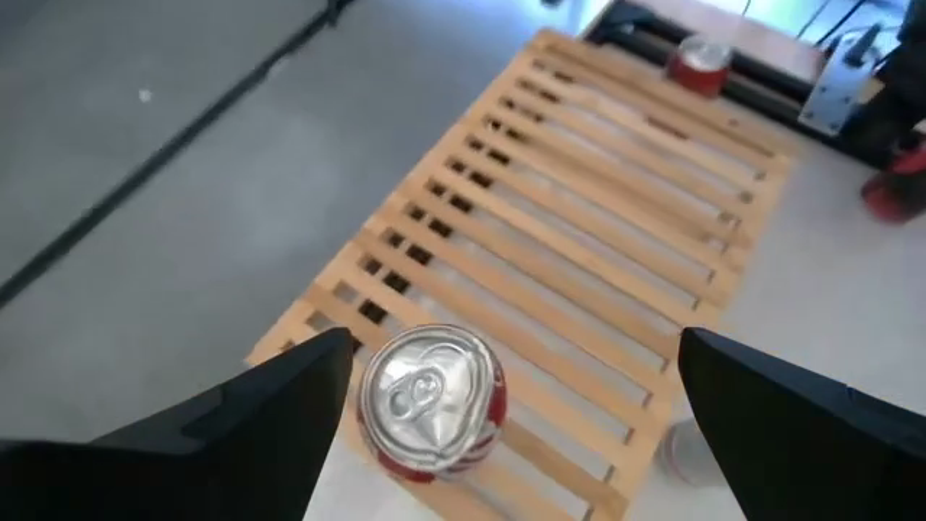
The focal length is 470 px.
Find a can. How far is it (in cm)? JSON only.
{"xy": [431, 392], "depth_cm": 17.4}
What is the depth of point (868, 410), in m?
0.066
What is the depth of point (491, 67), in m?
1.784
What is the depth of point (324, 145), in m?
1.617
